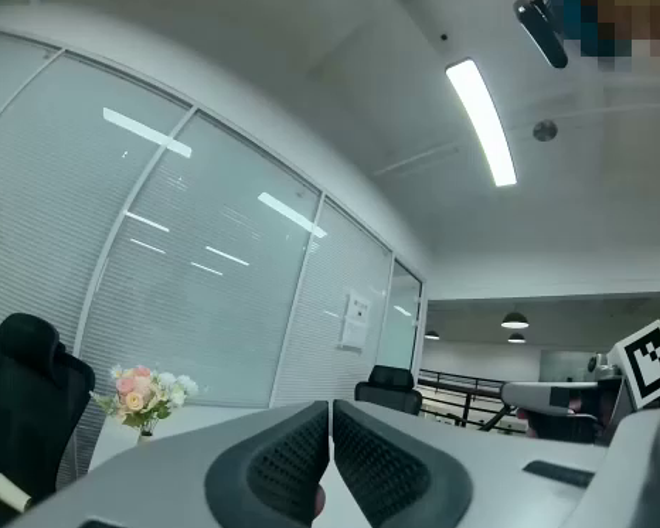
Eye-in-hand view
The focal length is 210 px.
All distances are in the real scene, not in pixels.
[request] what is distance between the spot at pixel [211, 232] and the spot at pixel [189, 360]
[reply] ~2.4 feet
[request] Estimate how far from the lens the spot at pixel [359, 235] is.
[reply] I'd estimate 7.0 feet.
[request] Depth comparison between the spot at pixel [211, 232] and the spot at pixel [305, 374]: which is farther?
[reply] It's the spot at pixel [305, 374].
